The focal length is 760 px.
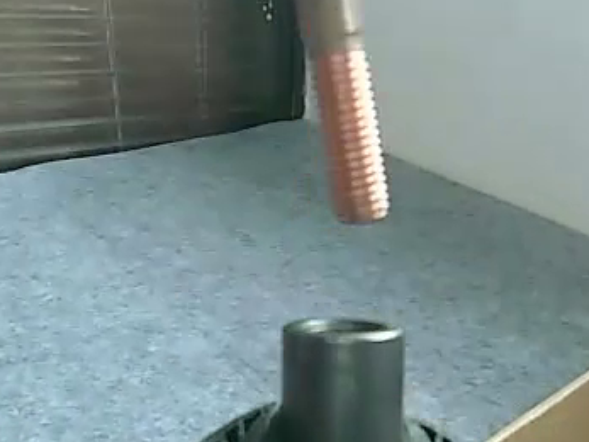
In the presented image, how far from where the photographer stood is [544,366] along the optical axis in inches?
15.66

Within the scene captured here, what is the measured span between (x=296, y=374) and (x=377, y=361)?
0.012 m

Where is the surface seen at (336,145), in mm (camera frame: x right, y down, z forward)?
(8, -14, 139)

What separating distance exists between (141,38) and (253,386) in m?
0.450

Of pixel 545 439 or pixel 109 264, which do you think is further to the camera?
pixel 109 264

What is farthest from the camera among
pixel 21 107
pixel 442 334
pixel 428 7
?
pixel 21 107

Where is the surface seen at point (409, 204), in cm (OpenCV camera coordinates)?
(9.3, -1.3, 61.6)

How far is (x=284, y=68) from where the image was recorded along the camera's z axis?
2.704ft

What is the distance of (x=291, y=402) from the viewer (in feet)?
0.370

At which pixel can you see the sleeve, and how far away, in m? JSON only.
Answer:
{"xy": [340, 437], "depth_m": 0.108}

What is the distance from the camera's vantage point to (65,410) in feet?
1.209

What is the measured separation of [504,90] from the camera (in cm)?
60.0

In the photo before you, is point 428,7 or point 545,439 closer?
point 545,439

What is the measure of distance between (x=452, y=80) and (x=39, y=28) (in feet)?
1.153

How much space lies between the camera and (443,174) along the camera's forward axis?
67.9 cm

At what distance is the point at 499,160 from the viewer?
2.033 ft

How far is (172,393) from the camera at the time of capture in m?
0.381

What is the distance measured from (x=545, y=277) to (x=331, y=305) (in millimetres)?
149
